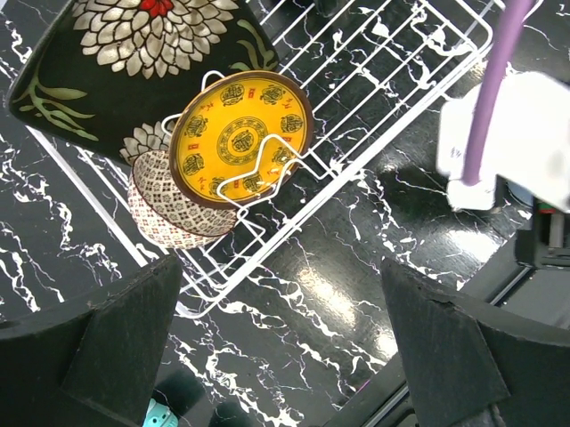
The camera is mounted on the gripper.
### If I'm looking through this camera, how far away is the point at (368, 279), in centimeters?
about 40 centimeters

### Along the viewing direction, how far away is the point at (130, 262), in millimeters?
about 461 millimeters

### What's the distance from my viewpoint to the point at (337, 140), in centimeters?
about 40 centimeters

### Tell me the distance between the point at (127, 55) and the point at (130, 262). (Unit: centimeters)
about 27 centimeters

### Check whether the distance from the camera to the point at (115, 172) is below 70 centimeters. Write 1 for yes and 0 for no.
1

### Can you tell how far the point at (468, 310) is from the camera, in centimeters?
about 9 centimeters

